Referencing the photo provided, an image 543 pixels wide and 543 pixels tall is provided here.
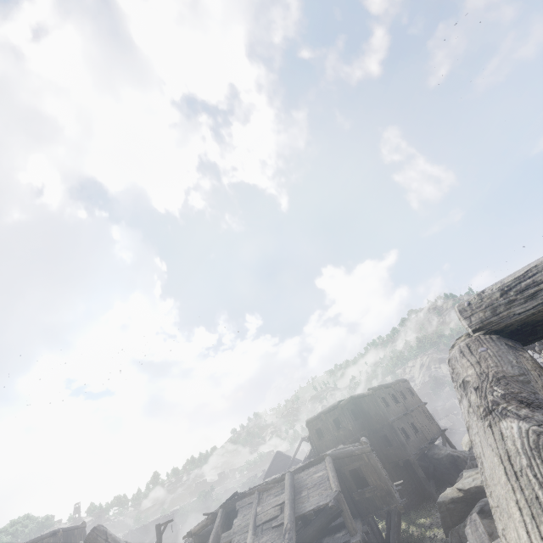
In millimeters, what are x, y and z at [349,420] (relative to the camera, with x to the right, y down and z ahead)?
(6906, 13103, 23891)

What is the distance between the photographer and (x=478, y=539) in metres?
6.64

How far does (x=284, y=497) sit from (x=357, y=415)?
13201 mm

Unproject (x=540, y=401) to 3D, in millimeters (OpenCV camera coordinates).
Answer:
(1251, 605, 1261)

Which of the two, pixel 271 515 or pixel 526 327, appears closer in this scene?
pixel 526 327

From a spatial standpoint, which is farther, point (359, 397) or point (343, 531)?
point (359, 397)

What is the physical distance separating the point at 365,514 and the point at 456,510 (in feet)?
16.4

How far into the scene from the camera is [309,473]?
15250 millimetres

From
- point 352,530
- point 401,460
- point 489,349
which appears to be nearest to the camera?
point 489,349

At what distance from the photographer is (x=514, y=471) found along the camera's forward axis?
1057mm

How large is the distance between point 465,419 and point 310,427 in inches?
1138

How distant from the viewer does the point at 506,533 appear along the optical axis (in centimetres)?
97

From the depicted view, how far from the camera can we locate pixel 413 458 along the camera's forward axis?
21844mm

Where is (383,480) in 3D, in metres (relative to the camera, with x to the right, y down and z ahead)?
(5.98, 11.12, 14.44)

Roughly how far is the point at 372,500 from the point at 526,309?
694 inches

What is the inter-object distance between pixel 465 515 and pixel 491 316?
19.7 metres

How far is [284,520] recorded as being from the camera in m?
12.6

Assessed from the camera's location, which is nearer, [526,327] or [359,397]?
[526,327]

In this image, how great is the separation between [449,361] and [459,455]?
1083 inches

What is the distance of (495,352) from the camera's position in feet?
5.37

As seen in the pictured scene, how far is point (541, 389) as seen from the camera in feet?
4.40

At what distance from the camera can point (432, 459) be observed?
73.7 ft

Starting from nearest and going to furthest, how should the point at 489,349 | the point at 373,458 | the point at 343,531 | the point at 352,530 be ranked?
1. the point at 489,349
2. the point at 352,530
3. the point at 343,531
4. the point at 373,458
